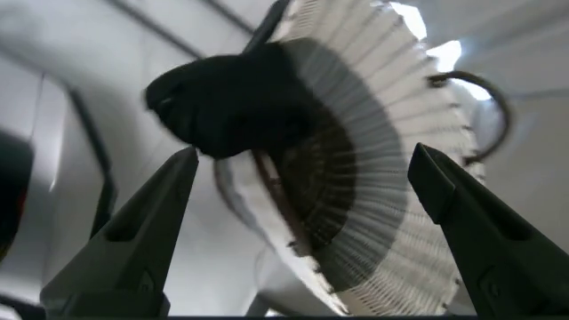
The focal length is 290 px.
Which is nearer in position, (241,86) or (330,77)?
(241,86)

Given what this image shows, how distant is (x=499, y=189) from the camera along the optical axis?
97.9 centimetres

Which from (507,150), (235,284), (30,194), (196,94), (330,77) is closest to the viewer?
(196,94)

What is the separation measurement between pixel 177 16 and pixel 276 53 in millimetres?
511

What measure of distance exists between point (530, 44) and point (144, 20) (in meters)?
1.084

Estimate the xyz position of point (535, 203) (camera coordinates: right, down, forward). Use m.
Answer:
(0.796, 0.143, 0.880)

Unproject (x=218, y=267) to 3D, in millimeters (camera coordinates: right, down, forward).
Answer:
(-166, 283, 739)

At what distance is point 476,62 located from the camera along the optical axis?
98.8 cm

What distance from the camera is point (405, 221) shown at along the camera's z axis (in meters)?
0.558

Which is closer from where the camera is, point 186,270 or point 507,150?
point 186,270

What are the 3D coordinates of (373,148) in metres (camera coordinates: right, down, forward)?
(0.205, -0.023, 0.642)

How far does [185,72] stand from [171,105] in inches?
1.31

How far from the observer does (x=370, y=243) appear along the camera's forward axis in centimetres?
61.1

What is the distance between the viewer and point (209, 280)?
2.398ft

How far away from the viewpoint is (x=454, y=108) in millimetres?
435

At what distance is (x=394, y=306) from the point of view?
18.66 inches

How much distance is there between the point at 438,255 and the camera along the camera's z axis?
47.3cm

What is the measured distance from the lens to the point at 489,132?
3.558 ft

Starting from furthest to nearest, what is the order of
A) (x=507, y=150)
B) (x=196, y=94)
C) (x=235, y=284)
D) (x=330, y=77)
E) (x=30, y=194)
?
1. (x=507, y=150)
2. (x=235, y=284)
3. (x=330, y=77)
4. (x=30, y=194)
5. (x=196, y=94)

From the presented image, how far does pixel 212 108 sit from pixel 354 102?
1.368ft

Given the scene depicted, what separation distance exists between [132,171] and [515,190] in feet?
3.818

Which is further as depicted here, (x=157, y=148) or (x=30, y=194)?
(x=157, y=148)

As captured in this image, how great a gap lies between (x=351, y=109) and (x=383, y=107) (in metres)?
0.088
